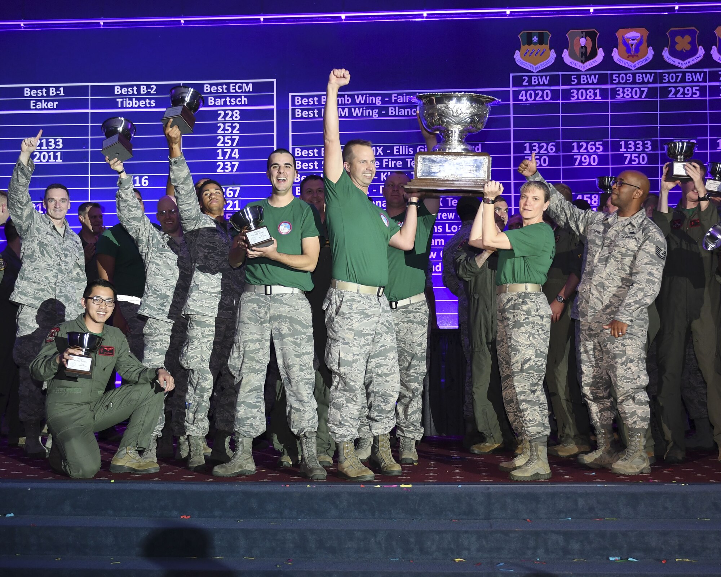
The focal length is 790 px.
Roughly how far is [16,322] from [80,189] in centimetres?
192

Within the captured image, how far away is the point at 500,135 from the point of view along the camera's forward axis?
21.9 ft

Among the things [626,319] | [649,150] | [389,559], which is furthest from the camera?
[649,150]

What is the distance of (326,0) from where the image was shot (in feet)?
22.0

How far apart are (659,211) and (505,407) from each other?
158 centimetres

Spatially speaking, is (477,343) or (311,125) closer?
(477,343)

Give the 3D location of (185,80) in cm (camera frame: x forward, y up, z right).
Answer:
(685, 181, -153)

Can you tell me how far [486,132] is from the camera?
6.66 m

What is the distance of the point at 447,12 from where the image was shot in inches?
260

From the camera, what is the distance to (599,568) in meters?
3.25

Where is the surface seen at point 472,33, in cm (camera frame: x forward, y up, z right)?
(665, 215, 95)

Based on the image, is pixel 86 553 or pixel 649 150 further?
pixel 649 150

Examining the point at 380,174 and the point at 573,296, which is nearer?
the point at 573,296

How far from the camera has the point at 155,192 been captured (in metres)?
6.86

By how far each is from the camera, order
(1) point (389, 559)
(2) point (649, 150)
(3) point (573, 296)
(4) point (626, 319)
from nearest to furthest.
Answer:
(1) point (389, 559), (4) point (626, 319), (3) point (573, 296), (2) point (649, 150)

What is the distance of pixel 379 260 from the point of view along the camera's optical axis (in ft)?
13.2

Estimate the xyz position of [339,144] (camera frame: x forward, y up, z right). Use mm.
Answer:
(3822, 700, -103)

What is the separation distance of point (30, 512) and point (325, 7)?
15.6 feet

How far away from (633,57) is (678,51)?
0.37 meters

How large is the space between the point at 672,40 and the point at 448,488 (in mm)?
4690

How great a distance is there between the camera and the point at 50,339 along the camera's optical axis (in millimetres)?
4277

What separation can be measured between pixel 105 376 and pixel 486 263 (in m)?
2.40

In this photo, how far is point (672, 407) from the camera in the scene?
4.61m
